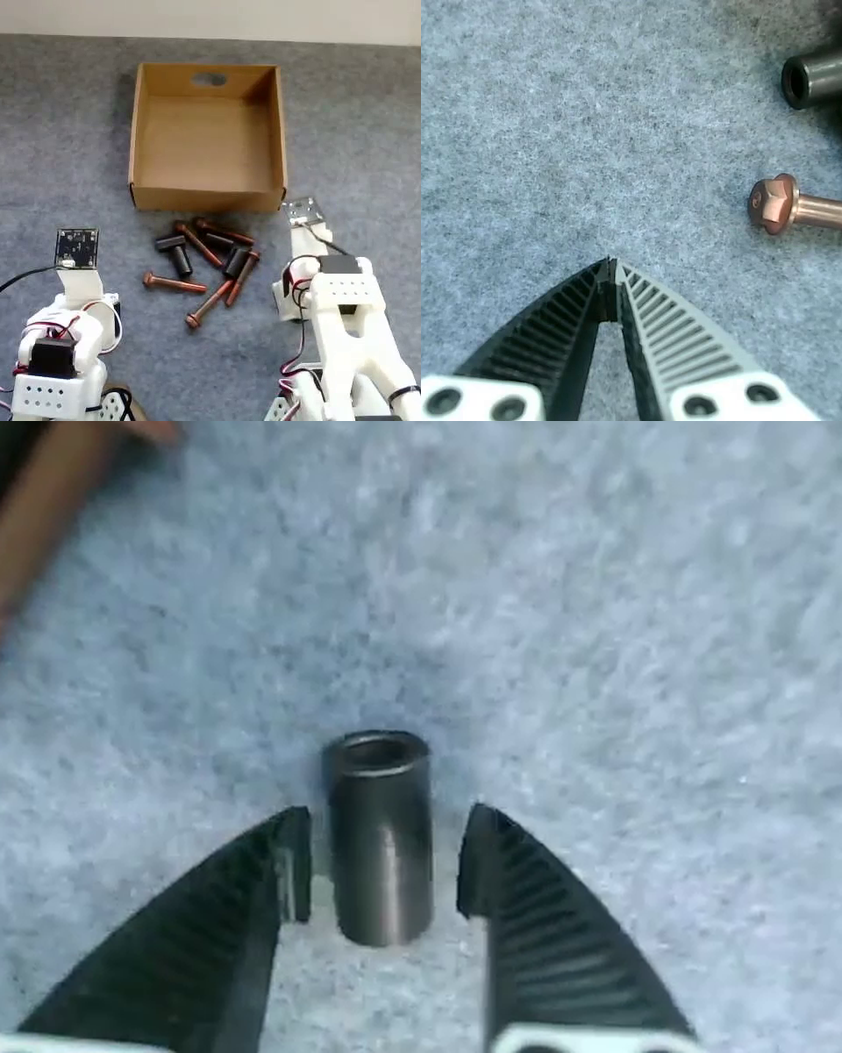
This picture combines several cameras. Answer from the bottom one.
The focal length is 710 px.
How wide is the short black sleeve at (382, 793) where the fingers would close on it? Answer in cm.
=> 1.7
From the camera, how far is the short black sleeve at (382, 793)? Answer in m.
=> 0.111
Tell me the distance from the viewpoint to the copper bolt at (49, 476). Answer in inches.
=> 3.9
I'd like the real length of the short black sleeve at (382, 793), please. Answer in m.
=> 0.036
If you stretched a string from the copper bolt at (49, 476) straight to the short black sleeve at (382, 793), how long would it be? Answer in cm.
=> 6.6
